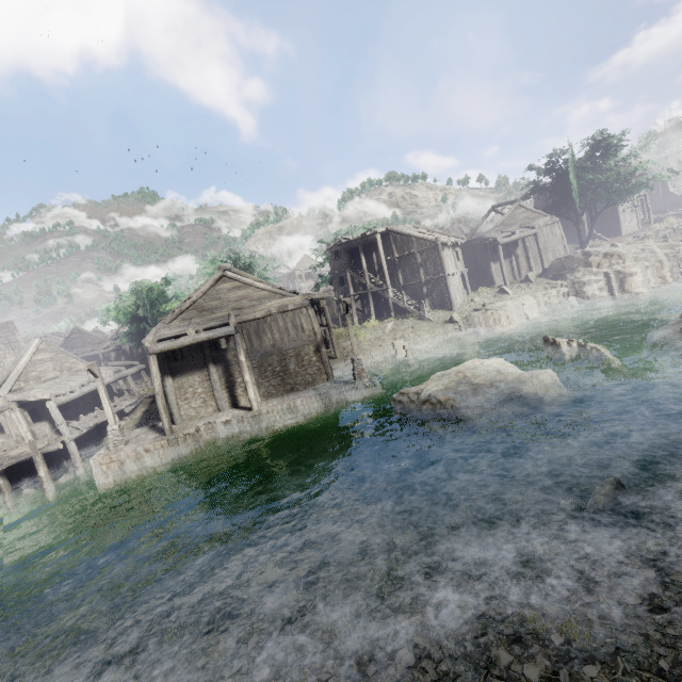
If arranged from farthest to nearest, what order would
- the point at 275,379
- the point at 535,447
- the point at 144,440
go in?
the point at 275,379 > the point at 144,440 > the point at 535,447

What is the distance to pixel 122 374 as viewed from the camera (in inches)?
1090

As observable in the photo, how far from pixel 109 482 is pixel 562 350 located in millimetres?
23322

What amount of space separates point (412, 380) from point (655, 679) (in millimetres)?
17039

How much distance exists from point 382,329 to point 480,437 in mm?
20059

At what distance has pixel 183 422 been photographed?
67.9 feet

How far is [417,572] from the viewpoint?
22.6 feet

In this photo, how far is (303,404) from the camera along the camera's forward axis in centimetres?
1962

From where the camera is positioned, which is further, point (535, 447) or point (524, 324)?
point (524, 324)

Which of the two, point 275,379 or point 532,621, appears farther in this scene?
point 275,379

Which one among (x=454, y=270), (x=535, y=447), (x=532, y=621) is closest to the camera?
(x=532, y=621)

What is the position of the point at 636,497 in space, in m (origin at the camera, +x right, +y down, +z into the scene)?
(6.17, 3.25, 7.11)

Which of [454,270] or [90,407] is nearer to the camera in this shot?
[90,407]

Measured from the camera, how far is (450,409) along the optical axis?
13.2 meters

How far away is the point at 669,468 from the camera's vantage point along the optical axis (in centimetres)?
797

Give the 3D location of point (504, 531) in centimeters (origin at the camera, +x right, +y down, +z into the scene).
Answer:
(354, 412, 738)

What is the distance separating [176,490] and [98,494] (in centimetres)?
504

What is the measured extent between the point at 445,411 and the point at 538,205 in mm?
56106

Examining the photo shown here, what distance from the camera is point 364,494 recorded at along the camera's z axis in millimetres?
10672

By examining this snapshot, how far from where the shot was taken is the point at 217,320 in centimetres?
2038

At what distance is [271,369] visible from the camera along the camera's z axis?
21984 mm

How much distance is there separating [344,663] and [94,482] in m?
18.9

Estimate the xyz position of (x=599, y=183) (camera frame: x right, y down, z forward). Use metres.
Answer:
(29.32, -17.83, 38.69)
